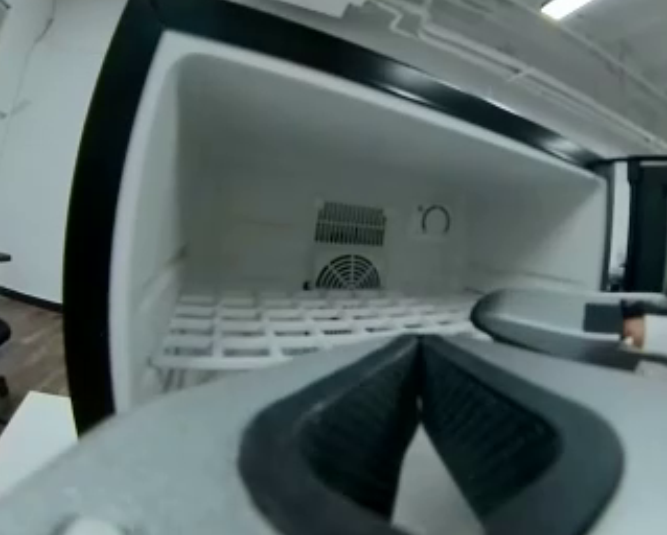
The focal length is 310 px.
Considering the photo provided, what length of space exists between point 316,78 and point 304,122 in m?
0.054

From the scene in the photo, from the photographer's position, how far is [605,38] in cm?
203.6

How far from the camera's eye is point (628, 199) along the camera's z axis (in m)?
0.213

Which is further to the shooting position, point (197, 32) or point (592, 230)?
point (592, 230)

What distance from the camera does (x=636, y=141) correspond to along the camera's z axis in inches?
118.60

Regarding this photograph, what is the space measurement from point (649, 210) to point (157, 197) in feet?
1.221

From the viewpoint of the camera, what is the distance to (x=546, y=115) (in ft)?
9.057

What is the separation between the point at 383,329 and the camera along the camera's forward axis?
0.268 meters

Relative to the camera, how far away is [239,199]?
12.50 inches

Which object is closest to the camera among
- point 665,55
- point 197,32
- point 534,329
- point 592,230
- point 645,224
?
point 197,32

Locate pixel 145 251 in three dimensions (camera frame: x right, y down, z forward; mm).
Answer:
(-89, -4, 146)

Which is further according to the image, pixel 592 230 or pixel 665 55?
pixel 665 55

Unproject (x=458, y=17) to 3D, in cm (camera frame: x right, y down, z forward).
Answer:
(105.9, -220.8, 207.1)

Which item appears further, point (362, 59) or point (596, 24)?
point (596, 24)

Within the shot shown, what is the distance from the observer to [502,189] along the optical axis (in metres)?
0.343

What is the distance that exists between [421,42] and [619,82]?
2.900m

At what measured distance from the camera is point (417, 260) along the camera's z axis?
1.339ft

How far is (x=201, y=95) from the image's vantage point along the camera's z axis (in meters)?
0.150

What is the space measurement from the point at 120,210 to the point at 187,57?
71 mm

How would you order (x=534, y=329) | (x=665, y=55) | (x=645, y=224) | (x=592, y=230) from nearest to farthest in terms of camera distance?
(x=534, y=329) → (x=645, y=224) → (x=592, y=230) → (x=665, y=55)

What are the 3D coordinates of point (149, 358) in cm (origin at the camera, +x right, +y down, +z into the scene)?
(-9.7, 5.1, 16.5)

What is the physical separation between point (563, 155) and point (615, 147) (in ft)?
15.944

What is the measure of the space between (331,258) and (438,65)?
2.962 metres
